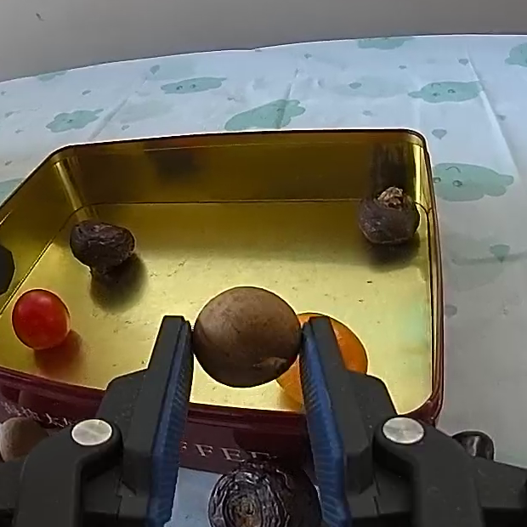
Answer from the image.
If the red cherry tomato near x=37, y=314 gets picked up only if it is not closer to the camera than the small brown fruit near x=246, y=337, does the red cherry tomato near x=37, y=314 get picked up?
yes

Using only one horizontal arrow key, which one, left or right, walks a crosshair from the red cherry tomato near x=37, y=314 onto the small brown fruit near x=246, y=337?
right

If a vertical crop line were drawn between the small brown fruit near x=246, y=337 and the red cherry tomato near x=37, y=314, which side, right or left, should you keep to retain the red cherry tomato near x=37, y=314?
left

